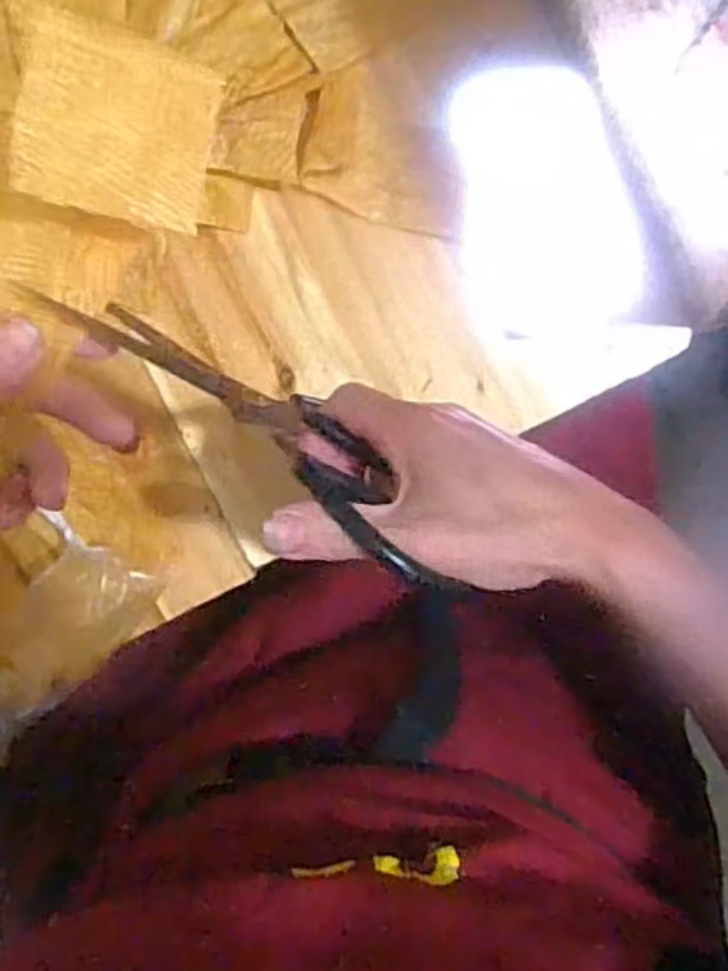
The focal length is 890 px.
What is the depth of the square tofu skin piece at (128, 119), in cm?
31.6
